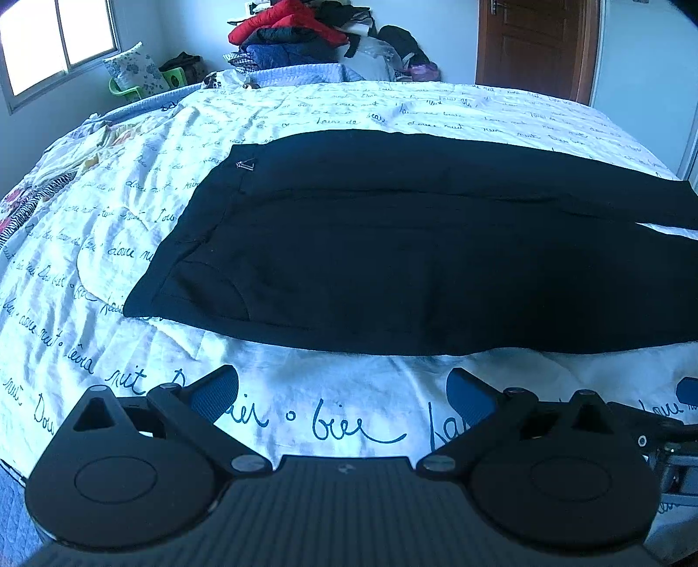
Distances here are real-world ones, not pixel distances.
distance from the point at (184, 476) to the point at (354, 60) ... 214.0 centimeters
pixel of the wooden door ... (532, 44)
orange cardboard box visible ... false
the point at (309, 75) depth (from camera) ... 93.5 centimeters
